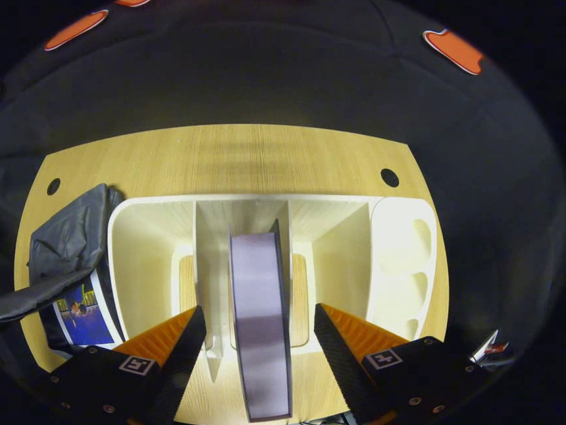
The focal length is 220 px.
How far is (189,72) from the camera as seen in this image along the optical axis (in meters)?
0.257

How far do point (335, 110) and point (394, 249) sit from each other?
0.370 m

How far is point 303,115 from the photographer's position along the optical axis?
0.436 m

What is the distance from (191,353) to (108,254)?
5.13 inches

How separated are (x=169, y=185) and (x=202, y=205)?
0.273 meters

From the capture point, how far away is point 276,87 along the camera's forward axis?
13.29 inches

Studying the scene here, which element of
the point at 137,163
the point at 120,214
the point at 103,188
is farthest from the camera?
the point at 137,163

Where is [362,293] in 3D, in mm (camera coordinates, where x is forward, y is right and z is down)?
(199, 88, 94)

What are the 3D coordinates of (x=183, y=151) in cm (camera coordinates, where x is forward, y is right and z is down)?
(41.8, -21.6, -16.0)

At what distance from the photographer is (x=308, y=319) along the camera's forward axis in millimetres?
318

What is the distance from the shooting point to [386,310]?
19.1 cm

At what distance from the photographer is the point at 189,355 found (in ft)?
0.292

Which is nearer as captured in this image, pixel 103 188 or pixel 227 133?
pixel 103 188

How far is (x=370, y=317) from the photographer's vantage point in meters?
0.179

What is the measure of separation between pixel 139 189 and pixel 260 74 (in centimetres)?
35.6

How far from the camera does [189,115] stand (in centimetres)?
38.2

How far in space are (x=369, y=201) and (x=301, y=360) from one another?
32.6cm

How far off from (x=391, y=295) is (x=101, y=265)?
42.2 cm

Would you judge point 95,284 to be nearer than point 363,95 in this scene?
Yes

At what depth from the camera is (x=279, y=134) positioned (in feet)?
1.535

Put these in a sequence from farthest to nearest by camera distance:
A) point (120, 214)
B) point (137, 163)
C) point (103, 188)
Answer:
1. point (137, 163)
2. point (103, 188)
3. point (120, 214)

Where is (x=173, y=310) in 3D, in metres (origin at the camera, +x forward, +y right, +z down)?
(0.268, -0.169, 0.175)

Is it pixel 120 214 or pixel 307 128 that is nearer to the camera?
pixel 120 214
